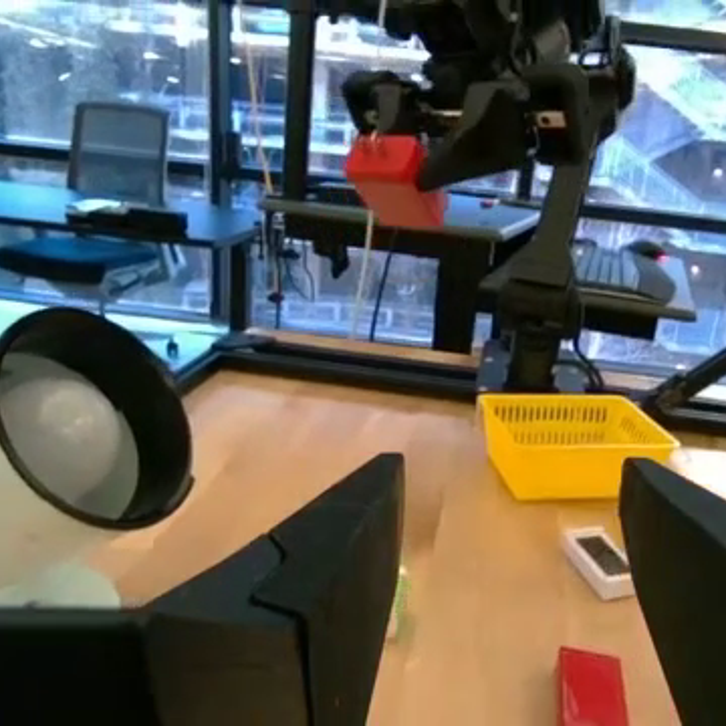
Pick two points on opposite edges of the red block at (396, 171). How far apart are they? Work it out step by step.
Physical span ≈ 5.7 cm
Opposite edges: (396, 136), (396, 226)
Span in the image = 226 - 136 = 90 px
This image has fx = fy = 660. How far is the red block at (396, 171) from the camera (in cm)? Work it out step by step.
Distance = focal length × physical span / span in the image = 660 × 5.7 / 90 = 41.8 cm
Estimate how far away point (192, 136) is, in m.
3.435
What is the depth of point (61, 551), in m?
0.284
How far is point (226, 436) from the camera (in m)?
0.606
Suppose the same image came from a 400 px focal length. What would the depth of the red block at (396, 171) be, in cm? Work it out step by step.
Distance = focal length × physical span / span in the image = 400 × 5.7 / 90 = 25.3 cm
